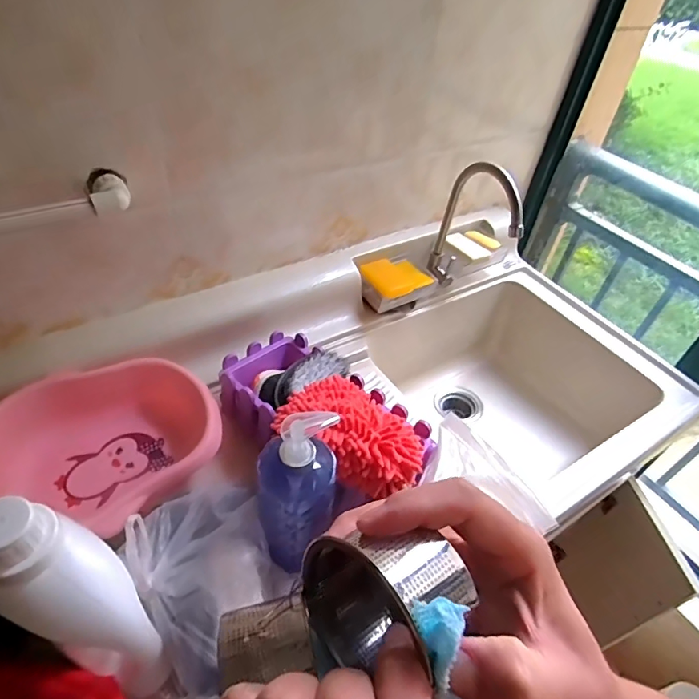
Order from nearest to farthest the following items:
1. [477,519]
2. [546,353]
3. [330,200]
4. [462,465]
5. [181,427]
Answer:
[477,519] < [462,465] < [181,427] < [330,200] < [546,353]

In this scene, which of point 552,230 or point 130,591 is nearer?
point 130,591

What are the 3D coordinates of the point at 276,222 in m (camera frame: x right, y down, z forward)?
(-0.129, -0.226, 0.846)

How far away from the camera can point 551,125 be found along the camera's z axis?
3.743ft

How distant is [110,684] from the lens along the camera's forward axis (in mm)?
439

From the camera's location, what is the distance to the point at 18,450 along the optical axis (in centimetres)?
62.7

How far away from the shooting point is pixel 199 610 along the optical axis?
467 mm

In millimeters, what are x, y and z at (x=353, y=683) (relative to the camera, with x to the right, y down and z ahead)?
(1, 111, 158)

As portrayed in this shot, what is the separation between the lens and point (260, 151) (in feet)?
2.457

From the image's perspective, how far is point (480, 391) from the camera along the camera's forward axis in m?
1.139

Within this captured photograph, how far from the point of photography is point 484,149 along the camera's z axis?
3.850 ft

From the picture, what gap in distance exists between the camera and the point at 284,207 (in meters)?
0.837

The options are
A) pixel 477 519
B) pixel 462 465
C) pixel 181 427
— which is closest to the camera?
pixel 477 519

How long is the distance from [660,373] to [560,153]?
59.5 cm

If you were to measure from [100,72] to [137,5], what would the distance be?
8.7 centimetres

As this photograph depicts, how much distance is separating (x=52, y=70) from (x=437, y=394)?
916mm

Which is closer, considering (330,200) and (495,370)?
(330,200)

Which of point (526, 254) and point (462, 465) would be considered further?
point (526, 254)

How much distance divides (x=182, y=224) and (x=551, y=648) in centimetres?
72.0

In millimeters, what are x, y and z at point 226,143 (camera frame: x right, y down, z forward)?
(-184, -308, 711)

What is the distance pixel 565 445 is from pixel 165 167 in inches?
37.95

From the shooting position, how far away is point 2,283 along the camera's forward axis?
641mm

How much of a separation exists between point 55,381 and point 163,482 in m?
0.235
